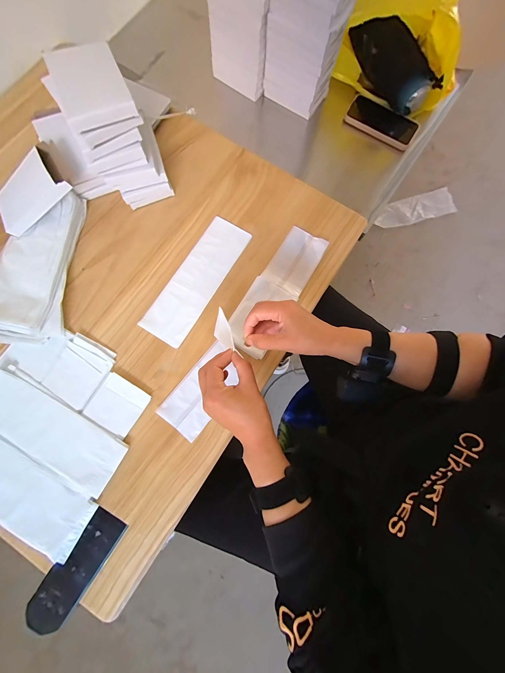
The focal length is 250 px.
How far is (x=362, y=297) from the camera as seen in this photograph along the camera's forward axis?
1009mm

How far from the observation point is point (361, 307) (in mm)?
1008

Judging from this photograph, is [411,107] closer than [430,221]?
Yes

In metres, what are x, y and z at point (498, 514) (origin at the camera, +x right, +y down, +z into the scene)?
(0.162, 0.117, 0.162)

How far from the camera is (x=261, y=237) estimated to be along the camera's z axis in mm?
471

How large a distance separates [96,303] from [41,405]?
0.187m

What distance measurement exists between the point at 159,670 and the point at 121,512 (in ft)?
2.936

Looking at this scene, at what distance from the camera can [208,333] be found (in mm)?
431

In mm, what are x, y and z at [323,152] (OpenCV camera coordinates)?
(181, -470, 627)

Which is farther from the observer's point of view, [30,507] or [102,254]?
[102,254]

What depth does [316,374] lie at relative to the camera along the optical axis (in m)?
0.481

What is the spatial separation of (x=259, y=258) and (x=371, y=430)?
0.374 metres

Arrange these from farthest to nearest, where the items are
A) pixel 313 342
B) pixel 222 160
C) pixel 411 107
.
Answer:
pixel 411 107, pixel 222 160, pixel 313 342

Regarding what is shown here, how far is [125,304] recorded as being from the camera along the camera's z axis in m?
0.444

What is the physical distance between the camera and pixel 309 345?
303mm

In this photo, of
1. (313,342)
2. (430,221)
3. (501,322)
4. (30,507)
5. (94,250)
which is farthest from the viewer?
(430,221)

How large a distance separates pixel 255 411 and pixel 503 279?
1316 mm

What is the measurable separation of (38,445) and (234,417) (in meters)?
0.338

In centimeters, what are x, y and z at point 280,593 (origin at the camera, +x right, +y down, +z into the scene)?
(2.8, 25.1, 24.0)

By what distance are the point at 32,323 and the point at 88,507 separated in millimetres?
298

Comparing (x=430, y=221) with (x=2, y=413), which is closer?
(x=2, y=413)

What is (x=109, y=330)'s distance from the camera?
431 mm

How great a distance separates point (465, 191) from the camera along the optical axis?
1133mm
